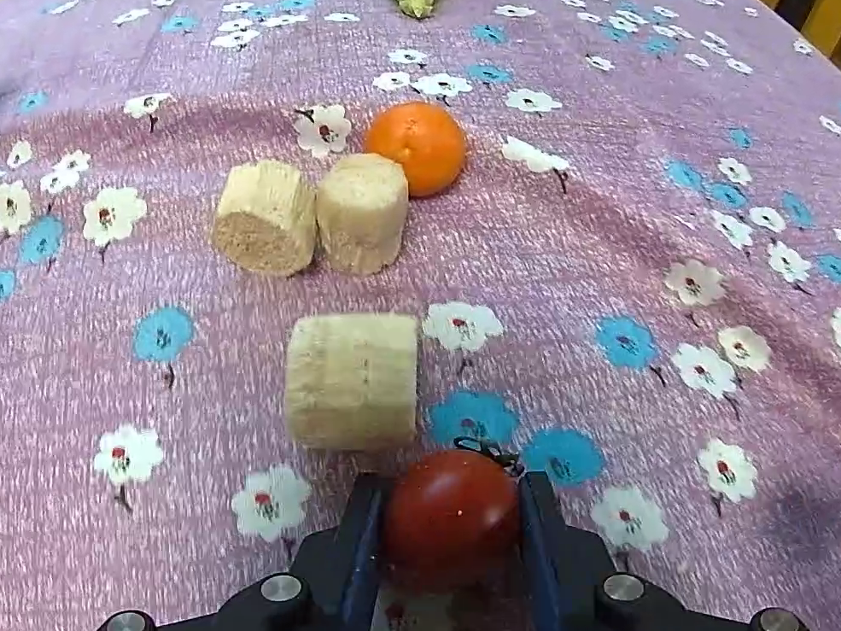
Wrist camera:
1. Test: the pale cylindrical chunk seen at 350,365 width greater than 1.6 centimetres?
Yes.
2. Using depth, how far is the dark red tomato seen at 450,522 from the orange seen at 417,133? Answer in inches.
Estimated: 4.8 inches.
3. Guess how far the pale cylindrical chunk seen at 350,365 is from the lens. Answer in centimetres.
11.4 centimetres from the camera.
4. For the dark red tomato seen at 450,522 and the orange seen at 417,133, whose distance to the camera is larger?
The orange lies farther out.
